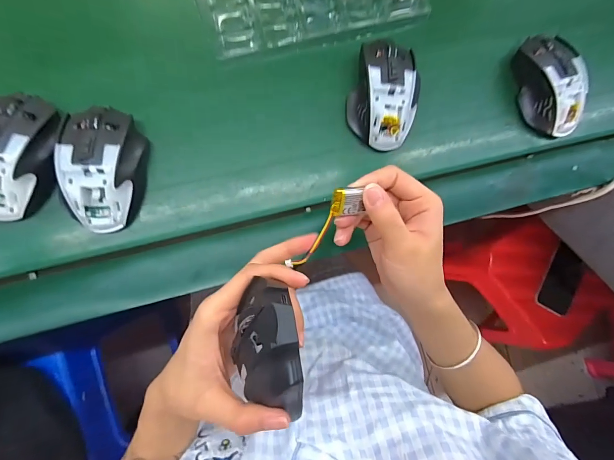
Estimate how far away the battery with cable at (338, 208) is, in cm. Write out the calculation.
Edges: (285, 261), (362, 193)
True size ≈ 7.5 cm
Apparent size = √((362 - 285)² + (261 - 193)²) = 103 px
Focal length ≈ 330 px
Distance = focal length · true size / apparent size = 330 · 7.5 / 103 = 24.0 cm
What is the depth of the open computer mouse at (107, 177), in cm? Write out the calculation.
Edges: (101, 106), (101, 234)
True size ≈ 12.0 cm
Apparent size = 234 - 106 = 128 px
Distance = focal length · true size / apparent size = 330 · 12.0 / 128 = 30.9 cm
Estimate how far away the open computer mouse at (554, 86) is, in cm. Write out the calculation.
Edges: (549, 35), (549, 137)
True size ≈ 11.6 cm
Apparent size = 137 - 35 = 102 px
Distance = focal length · true size / apparent size = 330 · 11.6 / 102 = 37.5 cm
